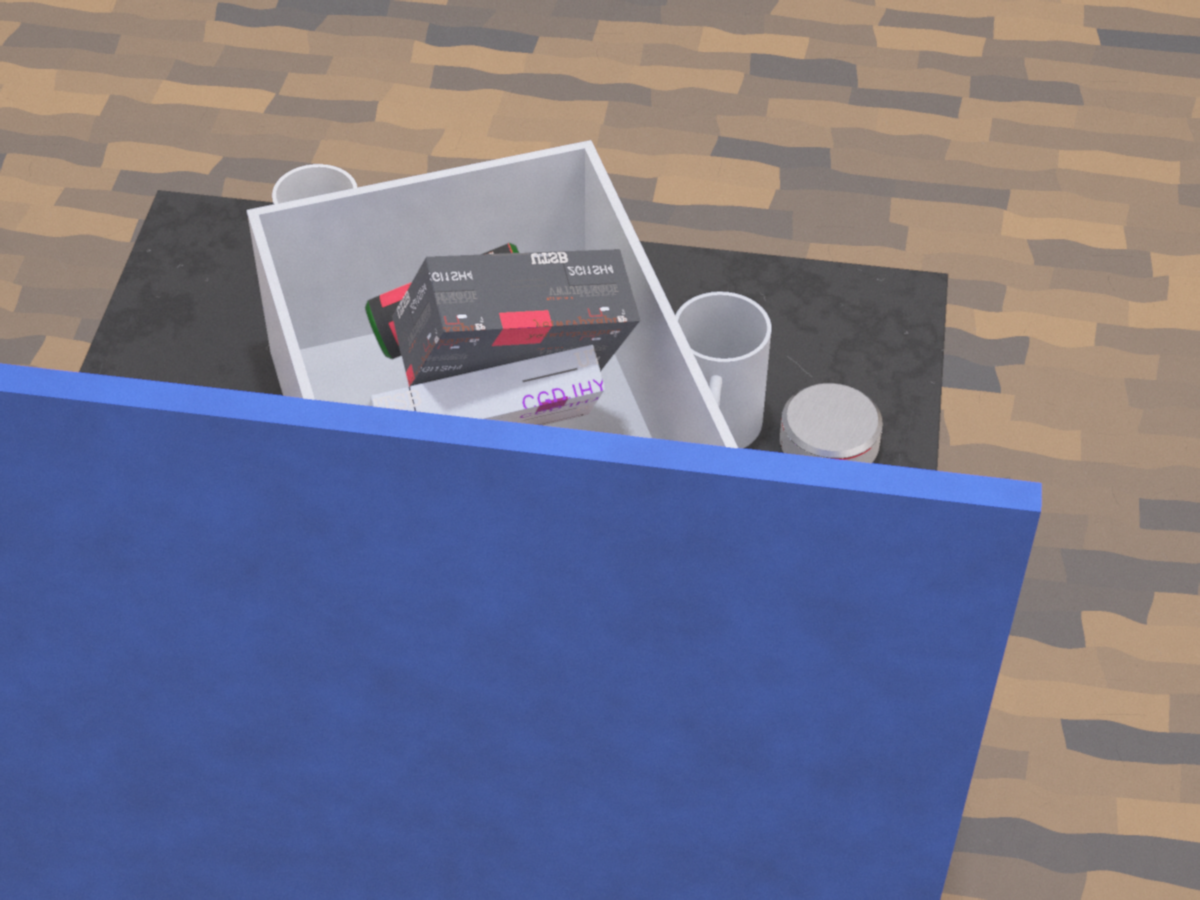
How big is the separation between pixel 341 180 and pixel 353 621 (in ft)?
2.382

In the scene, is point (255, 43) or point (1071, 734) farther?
point (255, 43)

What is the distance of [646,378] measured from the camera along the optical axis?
5.722ft

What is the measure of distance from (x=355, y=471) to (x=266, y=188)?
1.889 m

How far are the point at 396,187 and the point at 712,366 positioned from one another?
309 millimetres

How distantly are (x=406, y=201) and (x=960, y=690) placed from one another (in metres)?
0.748

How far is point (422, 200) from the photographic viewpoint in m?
1.757

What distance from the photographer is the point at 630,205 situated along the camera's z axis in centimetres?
293.8

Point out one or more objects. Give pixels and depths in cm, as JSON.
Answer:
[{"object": "box", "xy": [511, 391], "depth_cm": 161.8}]

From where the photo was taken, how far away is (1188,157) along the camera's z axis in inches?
118.56

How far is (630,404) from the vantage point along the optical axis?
180.0cm

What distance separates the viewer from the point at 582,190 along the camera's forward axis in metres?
1.806

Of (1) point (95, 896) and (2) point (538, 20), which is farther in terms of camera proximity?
(2) point (538, 20)

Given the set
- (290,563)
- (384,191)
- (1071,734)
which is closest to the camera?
(290,563)

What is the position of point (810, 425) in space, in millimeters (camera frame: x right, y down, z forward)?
(178, -21, 1742)

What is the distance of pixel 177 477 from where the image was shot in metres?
1.170

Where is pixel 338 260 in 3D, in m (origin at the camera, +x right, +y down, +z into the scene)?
(-0.225, -0.163, 1.778)

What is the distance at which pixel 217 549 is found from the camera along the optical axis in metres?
1.216
